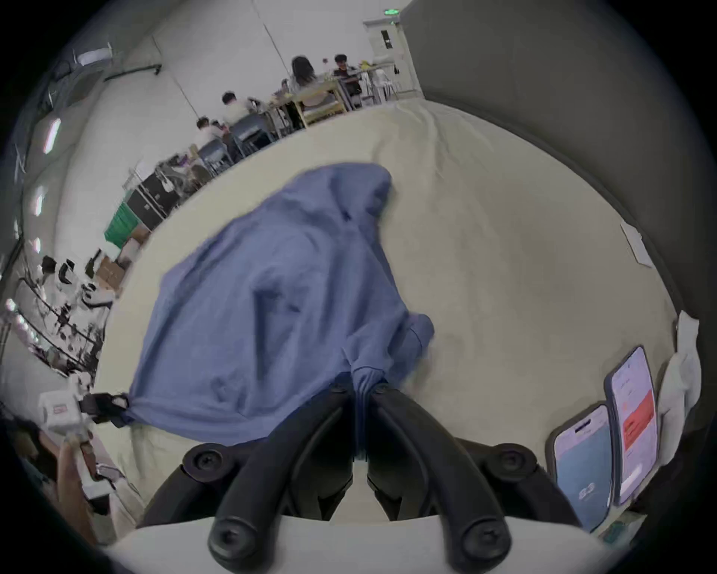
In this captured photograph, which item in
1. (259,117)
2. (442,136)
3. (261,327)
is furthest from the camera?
(259,117)

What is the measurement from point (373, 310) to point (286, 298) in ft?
0.268

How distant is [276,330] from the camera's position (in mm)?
177

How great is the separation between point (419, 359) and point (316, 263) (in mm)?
123

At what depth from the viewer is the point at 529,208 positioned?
0.216 m

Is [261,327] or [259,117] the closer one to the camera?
[261,327]

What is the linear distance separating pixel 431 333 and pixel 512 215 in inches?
7.68

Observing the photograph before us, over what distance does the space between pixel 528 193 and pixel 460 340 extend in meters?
0.255

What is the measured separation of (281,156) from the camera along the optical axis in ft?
2.213

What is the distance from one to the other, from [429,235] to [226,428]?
0.295 m

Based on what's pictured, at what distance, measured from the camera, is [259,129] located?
2110 mm

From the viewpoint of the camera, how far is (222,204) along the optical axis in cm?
59.0

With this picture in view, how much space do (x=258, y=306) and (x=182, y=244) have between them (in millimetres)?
650

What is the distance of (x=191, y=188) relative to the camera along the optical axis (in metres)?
2.752

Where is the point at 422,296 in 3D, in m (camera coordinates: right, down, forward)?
(0.063, 0.009, 0.205)

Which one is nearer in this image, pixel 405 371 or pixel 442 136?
pixel 405 371

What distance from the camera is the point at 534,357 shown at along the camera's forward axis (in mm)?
137

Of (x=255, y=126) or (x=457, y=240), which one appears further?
(x=255, y=126)

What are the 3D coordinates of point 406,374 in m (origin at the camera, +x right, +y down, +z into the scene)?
(0.039, 0.070, 0.160)

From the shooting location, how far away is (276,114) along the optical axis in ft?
8.213

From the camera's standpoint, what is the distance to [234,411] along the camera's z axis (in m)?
0.141

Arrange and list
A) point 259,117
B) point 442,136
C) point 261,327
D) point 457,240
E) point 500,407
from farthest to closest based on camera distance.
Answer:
point 259,117
point 442,136
point 457,240
point 261,327
point 500,407

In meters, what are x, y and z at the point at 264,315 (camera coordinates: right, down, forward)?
(-0.088, 0.027, 0.186)
